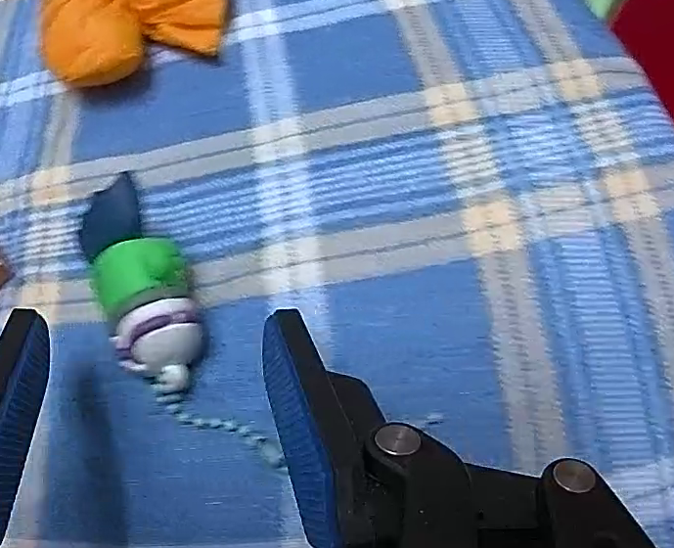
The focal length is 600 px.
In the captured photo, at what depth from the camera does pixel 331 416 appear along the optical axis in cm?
9.0

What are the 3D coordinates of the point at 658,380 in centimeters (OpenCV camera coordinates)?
(7.3, 2.6, 12.0)

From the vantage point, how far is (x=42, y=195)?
0.158 metres

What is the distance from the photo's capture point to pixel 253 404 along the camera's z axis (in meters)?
0.128

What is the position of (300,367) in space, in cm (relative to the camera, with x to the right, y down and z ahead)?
(-0.6, 1.5, 10.0)

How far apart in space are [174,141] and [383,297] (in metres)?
0.074

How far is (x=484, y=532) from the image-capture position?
7.8cm

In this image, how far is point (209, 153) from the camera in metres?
0.158

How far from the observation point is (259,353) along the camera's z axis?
13.3 centimetres

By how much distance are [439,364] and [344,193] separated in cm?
4.8

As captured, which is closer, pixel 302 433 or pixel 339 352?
pixel 302 433

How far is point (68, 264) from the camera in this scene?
14.7 centimetres

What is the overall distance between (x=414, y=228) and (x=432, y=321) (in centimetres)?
2.3

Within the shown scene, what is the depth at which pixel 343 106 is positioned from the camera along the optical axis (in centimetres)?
16.0

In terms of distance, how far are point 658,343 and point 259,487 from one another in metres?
0.092

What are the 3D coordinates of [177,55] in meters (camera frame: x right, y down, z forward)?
(-0.049, -0.069, 0.176)

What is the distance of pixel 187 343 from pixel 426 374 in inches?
1.99

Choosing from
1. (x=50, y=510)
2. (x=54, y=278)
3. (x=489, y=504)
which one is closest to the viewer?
(x=489, y=504)

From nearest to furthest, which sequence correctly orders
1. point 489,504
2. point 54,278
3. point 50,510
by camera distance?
point 489,504 < point 50,510 < point 54,278

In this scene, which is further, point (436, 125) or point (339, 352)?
point (436, 125)

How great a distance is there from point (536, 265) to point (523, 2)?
0.087 meters

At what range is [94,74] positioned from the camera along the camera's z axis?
0.518 feet
